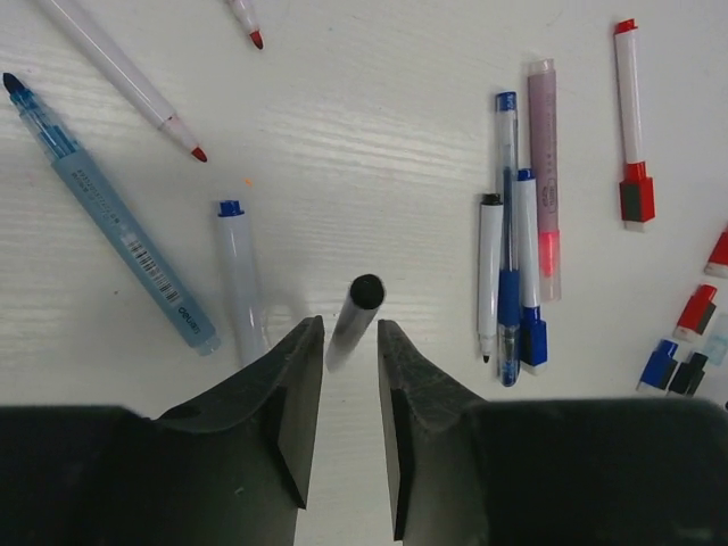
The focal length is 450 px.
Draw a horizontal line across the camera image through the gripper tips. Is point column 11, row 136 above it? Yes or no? Yes
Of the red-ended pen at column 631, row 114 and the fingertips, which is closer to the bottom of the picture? The fingertips
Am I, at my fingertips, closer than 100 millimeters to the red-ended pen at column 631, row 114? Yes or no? No
